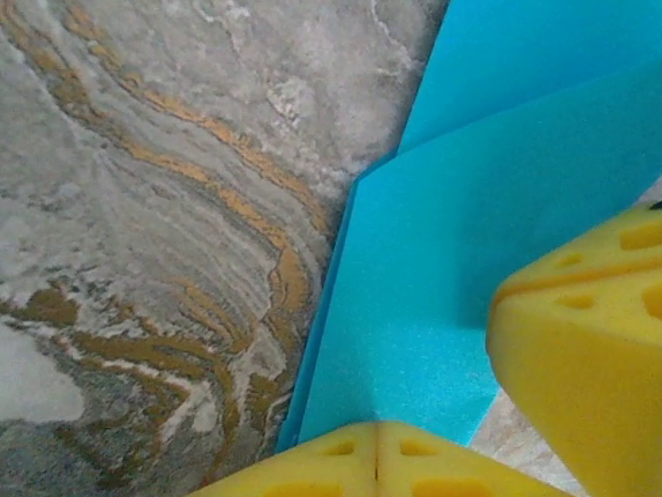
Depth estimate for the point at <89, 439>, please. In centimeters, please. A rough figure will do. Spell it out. Seven centimetres.
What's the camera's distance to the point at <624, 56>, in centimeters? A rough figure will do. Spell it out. Ten centimetres.
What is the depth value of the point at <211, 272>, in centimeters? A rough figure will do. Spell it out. Seven centimetres.
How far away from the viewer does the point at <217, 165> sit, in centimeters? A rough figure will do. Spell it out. Seven centimetres.
